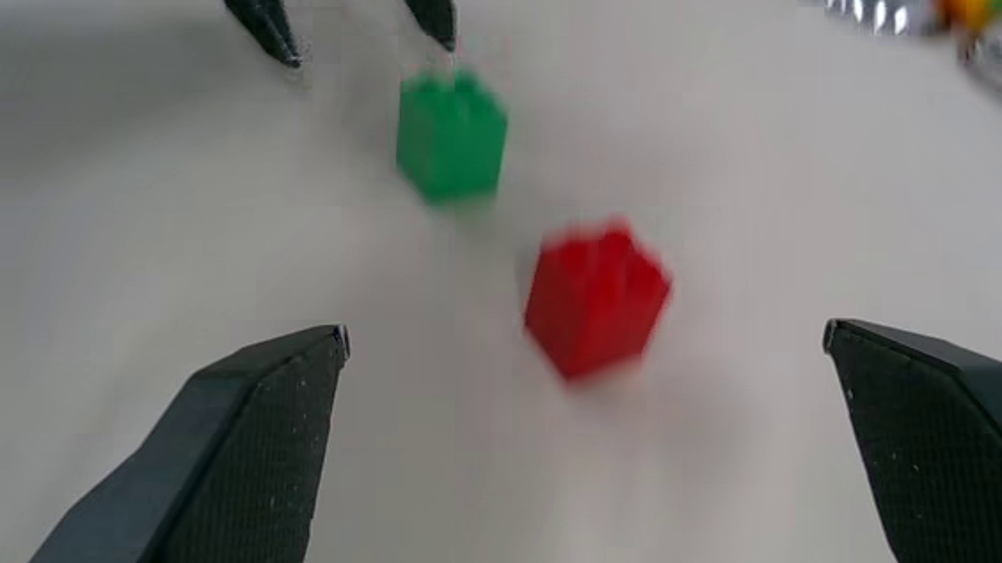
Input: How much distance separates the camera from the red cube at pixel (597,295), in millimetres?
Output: 199 millimetres
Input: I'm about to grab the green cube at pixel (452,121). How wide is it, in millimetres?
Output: 42 millimetres
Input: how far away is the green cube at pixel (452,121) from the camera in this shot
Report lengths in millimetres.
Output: 247 millimetres
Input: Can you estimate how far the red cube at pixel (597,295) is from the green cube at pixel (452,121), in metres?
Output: 0.092 metres
